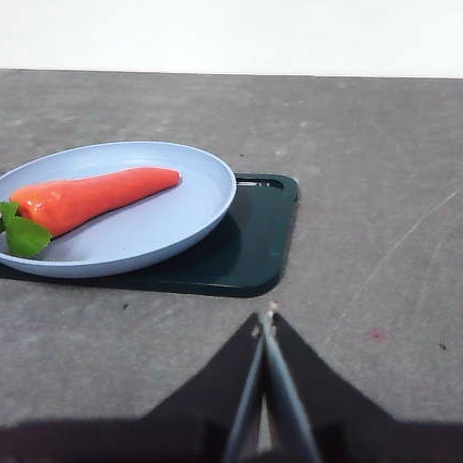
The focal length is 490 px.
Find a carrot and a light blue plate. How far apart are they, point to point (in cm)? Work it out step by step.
Carrot: at (65, 204), depth ≈ 35.8 cm
Light blue plate: at (136, 236), depth ≈ 37.2 cm
Difference in the image plane ≈ 5.3 cm
Depth difference = 37.2 − 35.8 = 1.4 cm
Straight-line distance = √(difference in the image plane² + depth difference²) = √(5.3² + 1.4²) = 5.5 cm
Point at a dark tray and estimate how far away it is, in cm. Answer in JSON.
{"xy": [238, 262], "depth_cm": 34.9}
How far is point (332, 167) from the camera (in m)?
0.48
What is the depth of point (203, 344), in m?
0.29
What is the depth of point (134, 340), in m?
0.29
